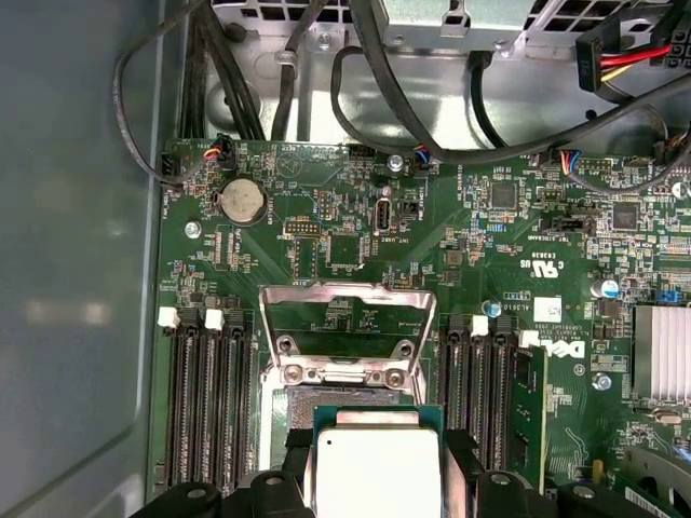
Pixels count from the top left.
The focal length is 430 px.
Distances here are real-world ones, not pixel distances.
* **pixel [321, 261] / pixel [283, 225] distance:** 0.025 m
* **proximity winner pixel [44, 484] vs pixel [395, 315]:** pixel [44, 484]
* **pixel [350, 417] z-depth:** 0.148 m
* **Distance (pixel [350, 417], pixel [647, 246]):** 0.163 m
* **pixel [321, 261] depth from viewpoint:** 0.202 m
